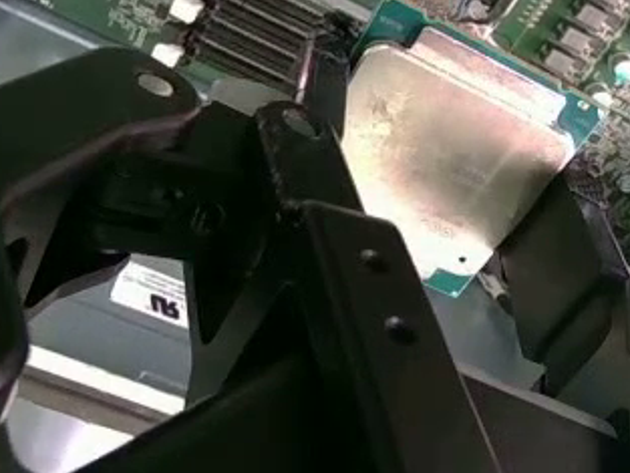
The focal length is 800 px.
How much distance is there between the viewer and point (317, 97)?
128 millimetres

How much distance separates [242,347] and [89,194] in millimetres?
27

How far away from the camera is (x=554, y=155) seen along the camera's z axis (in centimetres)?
13.9

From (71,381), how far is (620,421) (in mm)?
138

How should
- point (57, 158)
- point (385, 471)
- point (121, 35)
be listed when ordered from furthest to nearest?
point (121, 35) > point (57, 158) > point (385, 471)

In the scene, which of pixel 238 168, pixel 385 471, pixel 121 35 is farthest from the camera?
pixel 121 35

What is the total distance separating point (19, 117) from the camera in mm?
89

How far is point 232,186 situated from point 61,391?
11.2 centimetres

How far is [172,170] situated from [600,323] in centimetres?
6.9

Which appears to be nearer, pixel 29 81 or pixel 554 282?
pixel 29 81

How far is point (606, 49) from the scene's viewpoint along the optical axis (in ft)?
0.937

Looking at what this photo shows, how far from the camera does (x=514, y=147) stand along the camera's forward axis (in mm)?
138

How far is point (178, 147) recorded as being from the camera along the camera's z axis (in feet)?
0.346

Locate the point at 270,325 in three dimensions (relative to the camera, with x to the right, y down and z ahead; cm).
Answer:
(-0.5, 1.0, 9.5)

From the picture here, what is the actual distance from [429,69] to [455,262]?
0.142 feet

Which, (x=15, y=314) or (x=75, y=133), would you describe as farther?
(x=75, y=133)

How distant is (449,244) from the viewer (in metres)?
0.155

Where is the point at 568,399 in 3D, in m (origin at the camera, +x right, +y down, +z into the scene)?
(0.038, 0.024, 0.117)

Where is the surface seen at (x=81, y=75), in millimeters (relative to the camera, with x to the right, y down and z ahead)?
(-29, -20, 101)

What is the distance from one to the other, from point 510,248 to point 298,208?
69mm

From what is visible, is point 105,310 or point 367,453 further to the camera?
point 105,310

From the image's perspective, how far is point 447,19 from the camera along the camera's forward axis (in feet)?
0.920

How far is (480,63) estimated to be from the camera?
0.433 feet
